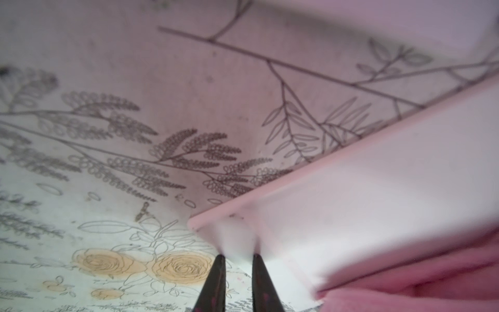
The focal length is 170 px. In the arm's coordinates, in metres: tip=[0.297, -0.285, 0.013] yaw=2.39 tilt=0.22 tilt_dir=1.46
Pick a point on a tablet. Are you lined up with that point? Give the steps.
Tablet: pixel (377, 175)
Where the gripper would land: (243, 257)
Offset right in the picture ~ 0.050 m
Offset up in the picture ~ 0.055 m
Picture right, in the arm's axes = (cos(yaw), sin(yaw)) = (cos(2.39), sin(2.39)) = (-0.731, 0.683)
Picture up, in the arm's axes = (-sin(yaw), cos(yaw)) = (-0.683, -0.731)
Move = offset right * picture right + offset up * picture up = 0.050 * (-0.731, 0.683) + 0.055 * (-0.683, -0.731) = (-0.074, -0.006) m
New position = tip + move = (0.297, -0.285) + (-0.074, -0.006) = (0.223, -0.291) m
Length of the move = sqrt((-0.074)**2 + (-0.006)**2) = 0.074 m
Lined up (within 0.02 m)? 0.074 >= 0.02, so no
